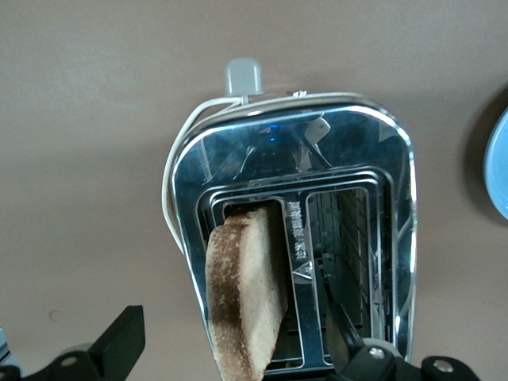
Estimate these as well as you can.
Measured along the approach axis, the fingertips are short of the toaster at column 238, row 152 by 2.4cm.
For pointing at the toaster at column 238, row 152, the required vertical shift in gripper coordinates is up.
